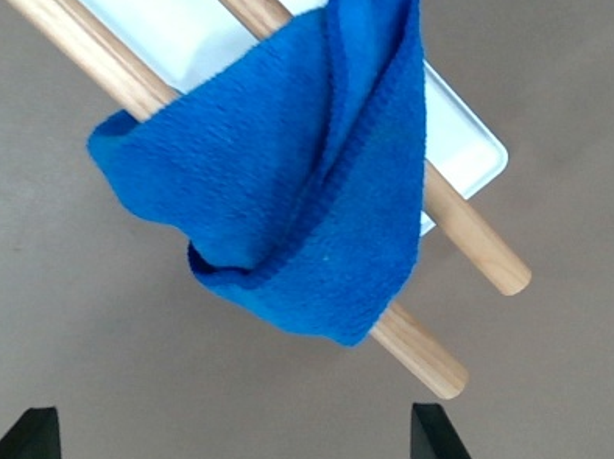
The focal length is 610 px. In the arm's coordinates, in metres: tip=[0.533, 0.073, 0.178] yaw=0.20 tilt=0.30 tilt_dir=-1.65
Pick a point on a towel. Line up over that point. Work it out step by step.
Towel: pixel (287, 164)
Where the gripper would land: (258, 315)
Error right in the picture ≈ 0.010 m
Error up in the picture ≈ 0.056 m
Picture right, in the arm's axes = (cos(yaw), sin(yaw)) = (cos(0.20), sin(0.20)) = (0.980, 0.199)
Picture up, in the arm's axes = (-sin(yaw), cos(yaw)) = (-0.199, 0.980)
Move = error right × picture right + error up × picture up = 0.010 × (0.980, 0.199) + 0.056 × (-0.199, 0.980) = (-0.001, 0.057) m
New position = tip + move = (0.533, 0.073) + (-0.001, 0.057) = (0.532, 0.130) m
Length of the move = √((-0.001)² + 0.057²) = 0.057 m
Already lined up (within 0.02 m)? 0.057 ≥ 0.02, so no
